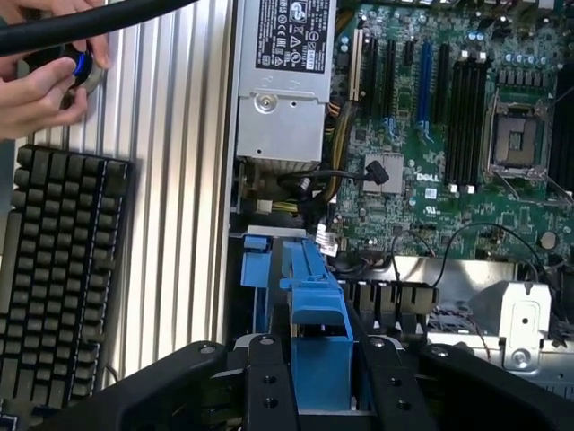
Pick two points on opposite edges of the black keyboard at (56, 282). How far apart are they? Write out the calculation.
Real span: about 29.0 cm
Opposite edges: (39, 405), (76, 153)
Apparent span = sqrt((76 - 39)^2 + (405 - 153)^2) = 255 px
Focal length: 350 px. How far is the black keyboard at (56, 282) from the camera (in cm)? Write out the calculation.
Depth = focal length * real span / apparent span = 350 * 29.0 / 255 = 39.8 cm
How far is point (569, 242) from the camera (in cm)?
42.2
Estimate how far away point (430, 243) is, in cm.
41.7
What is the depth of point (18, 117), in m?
0.36
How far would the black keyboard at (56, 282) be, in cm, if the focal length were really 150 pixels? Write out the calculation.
Depth = focal length * real span / apparent span = 150 * 29.0 / 255 = 17.1 cm
